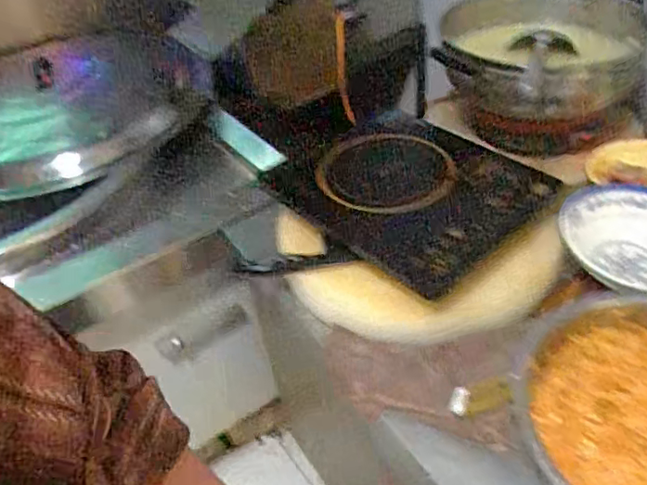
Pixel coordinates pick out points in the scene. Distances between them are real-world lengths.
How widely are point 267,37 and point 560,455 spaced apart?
90.6 centimetres

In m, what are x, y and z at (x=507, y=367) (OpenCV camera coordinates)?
(0.209, 0.142, 0.630)

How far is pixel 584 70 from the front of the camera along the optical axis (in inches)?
32.09

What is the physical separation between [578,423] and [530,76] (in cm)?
52.9

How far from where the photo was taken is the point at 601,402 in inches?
20.70

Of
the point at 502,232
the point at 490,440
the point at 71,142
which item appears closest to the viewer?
the point at 490,440

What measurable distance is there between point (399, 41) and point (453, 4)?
23.3 cm

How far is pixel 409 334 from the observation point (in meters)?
0.714

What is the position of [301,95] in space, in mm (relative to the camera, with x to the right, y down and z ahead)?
(-49, -343, 1317)

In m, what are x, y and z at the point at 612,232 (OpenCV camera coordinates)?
(0.421, -0.015, 0.796)

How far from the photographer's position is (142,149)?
1164 mm

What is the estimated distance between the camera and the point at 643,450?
1.585ft

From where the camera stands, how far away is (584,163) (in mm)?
931

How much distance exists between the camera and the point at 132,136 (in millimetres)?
1186

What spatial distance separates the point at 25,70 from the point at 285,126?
0.568 m

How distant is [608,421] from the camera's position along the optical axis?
511 millimetres

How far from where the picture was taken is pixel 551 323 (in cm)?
62.9

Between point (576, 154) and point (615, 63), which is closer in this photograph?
point (615, 63)

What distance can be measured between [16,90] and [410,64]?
0.852 metres

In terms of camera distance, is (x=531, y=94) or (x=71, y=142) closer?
(x=531, y=94)

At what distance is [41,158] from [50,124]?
0.101 m

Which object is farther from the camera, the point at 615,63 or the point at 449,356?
the point at 615,63

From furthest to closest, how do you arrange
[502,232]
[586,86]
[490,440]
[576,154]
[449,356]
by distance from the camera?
[576,154]
[586,86]
[502,232]
[449,356]
[490,440]
